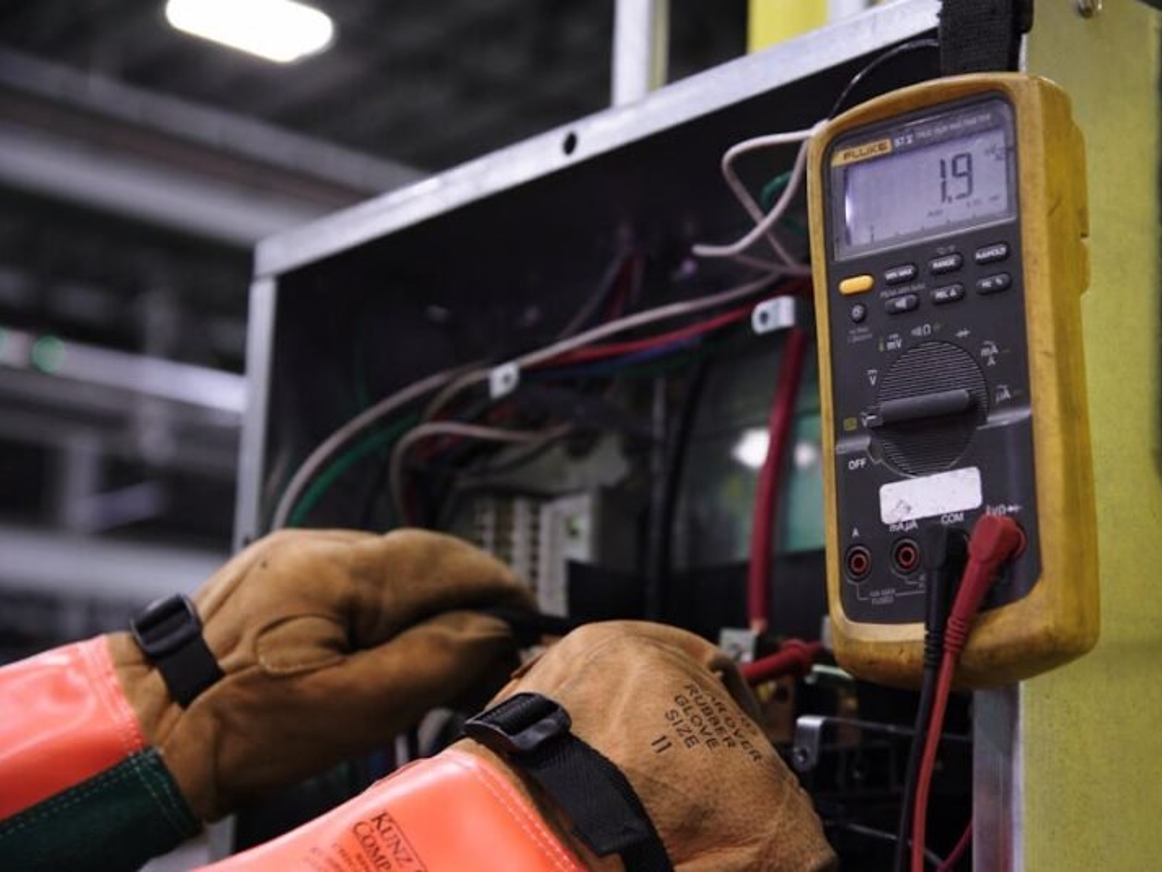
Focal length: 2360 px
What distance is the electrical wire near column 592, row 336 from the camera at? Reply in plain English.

The electrical wire near column 592, row 336 sits about 39.2 inches away.

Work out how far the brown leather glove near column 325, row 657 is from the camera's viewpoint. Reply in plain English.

The brown leather glove near column 325, row 657 sits about 34.9 inches away.

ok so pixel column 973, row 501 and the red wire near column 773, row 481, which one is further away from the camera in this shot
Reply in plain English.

I think the red wire near column 773, row 481.

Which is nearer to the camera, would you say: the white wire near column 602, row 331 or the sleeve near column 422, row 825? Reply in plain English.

the sleeve

